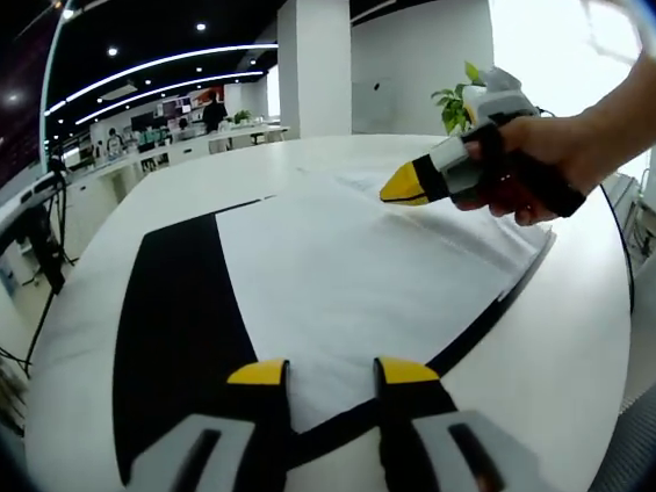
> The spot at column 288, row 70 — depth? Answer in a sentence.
Looking through the camera, the spot at column 288, row 70 is about 239.2 centimetres away.
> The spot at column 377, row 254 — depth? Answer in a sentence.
Looking through the camera, the spot at column 377, row 254 is about 20.4 centimetres away.
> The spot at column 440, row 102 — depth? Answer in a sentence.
Looking through the camera, the spot at column 440, row 102 is about 81.2 centimetres away.
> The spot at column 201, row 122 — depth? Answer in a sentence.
Looking through the camera, the spot at column 201, row 122 is about 373.0 centimetres away.
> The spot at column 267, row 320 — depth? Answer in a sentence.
Looking through the camera, the spot at column 267, row 320 is about 15.1 centimetres away.
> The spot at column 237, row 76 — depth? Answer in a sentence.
Looking through the camera, the spot at column 237, row 76 is about 529.5 centimetres away.
